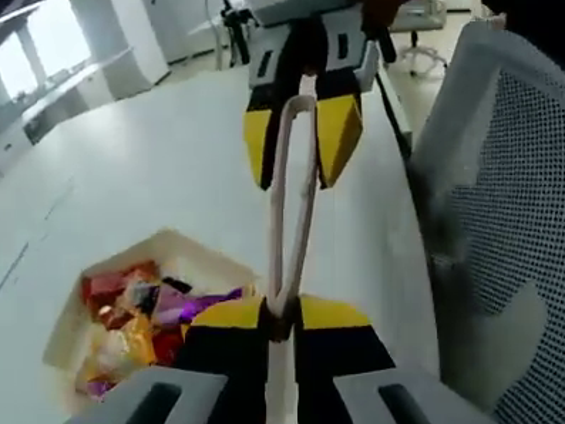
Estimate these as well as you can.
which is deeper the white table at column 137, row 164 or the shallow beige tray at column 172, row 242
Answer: The white table is farther.
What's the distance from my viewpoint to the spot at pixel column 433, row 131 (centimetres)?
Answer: 26.8 centimetres.
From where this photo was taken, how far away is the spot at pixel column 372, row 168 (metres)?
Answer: I'd say 0.313 metres.
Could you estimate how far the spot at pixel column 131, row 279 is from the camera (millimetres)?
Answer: About 245 millimetres.
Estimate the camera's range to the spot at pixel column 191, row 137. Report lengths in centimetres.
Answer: 48.3 centimetres or so.
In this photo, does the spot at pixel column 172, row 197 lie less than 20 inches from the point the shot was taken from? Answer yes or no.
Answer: Yes
